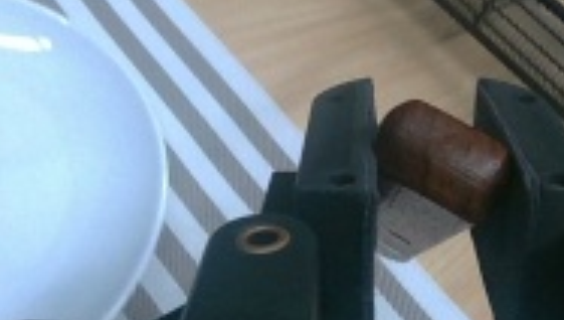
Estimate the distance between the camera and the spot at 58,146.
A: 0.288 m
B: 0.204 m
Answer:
A
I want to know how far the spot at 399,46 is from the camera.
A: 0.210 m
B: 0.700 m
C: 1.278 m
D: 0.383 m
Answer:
D
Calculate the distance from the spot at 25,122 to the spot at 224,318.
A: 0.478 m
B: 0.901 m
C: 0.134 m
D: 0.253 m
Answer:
D
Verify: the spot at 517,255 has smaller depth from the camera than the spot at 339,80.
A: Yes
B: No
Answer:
A
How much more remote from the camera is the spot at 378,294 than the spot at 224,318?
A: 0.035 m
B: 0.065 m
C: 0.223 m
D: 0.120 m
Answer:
C
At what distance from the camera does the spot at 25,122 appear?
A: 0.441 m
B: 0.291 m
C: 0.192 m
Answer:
B
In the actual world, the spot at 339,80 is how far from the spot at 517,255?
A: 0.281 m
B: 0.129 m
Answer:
A
